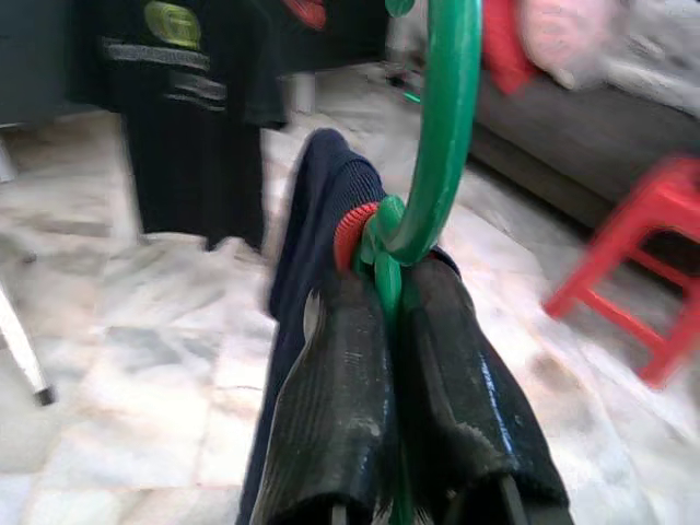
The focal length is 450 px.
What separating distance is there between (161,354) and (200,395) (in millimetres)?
142

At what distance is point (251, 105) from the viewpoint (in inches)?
32.53

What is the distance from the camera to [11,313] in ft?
2.776

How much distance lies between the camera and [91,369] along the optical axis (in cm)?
95.4

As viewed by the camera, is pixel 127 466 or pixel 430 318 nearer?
pixel 430 318

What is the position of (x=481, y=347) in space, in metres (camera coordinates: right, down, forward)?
(0.018, 0.012, 0.064)

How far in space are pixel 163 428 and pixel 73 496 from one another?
0.580 feet

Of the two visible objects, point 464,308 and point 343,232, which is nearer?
point 464,308

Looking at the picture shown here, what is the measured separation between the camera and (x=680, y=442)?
105.2cm

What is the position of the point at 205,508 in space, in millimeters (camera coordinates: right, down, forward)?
(-277, 453, 809)

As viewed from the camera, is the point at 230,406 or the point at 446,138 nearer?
the point at 446,138

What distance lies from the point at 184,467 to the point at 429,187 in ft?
3.104

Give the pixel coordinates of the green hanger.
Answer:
[432,165]

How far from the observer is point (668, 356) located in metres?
1.091

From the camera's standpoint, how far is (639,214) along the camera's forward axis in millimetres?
1016

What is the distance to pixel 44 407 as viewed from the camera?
0.886 metres

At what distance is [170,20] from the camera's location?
0.775m

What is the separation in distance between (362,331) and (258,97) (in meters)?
0.831
